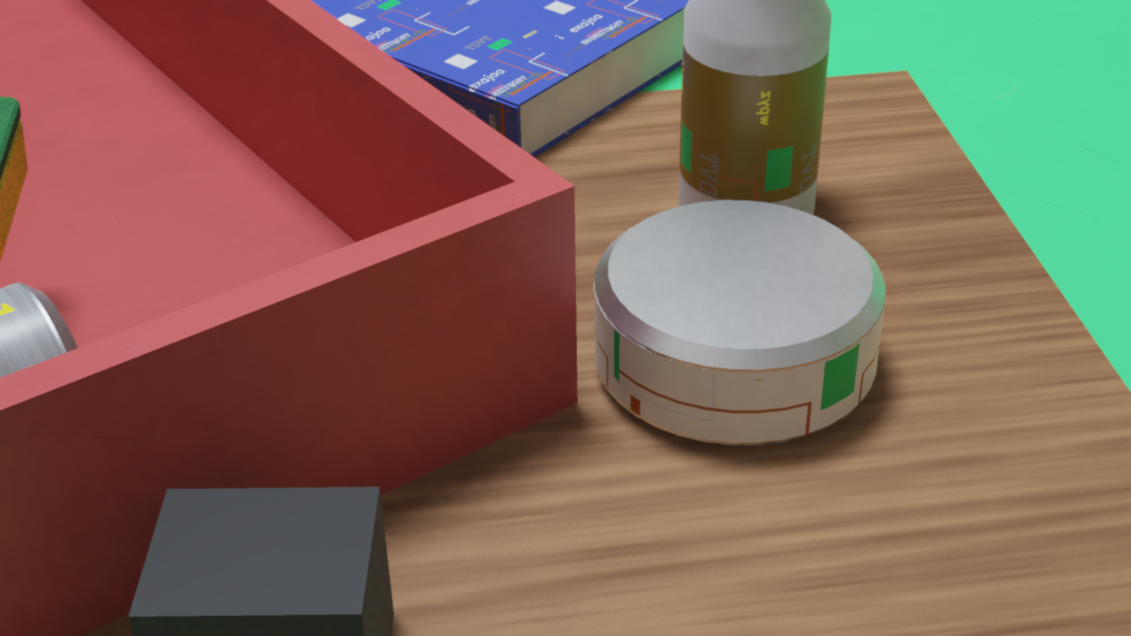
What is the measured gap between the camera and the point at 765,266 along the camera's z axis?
1.516ft

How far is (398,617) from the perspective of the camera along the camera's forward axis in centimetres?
39.9

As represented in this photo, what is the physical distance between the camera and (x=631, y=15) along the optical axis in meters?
0.622

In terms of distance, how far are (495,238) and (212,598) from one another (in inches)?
4.83

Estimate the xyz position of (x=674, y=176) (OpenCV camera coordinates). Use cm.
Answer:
(4.0, -5.1, 57.2)

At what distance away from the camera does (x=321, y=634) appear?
34.6cm

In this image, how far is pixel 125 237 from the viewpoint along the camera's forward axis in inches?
21.23

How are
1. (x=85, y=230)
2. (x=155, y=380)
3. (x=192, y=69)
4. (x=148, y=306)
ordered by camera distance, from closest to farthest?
(x=155, y=380), (x=148, y=306), (x=85, y=230), (x=192, y=69)

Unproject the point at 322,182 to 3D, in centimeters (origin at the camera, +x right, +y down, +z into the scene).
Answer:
(-8.3, -4.6, 53.9)

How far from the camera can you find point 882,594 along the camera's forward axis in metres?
0.403

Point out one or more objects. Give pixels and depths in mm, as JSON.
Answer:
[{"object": "can", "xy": [738, 322], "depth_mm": 440}]

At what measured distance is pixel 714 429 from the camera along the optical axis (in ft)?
1.453

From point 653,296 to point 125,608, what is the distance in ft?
0.546

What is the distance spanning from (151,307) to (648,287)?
165mm

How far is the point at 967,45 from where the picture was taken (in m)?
0.654

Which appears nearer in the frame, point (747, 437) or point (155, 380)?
point (155, 380)

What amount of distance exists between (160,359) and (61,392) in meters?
0.024

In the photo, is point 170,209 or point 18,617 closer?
point 18,617
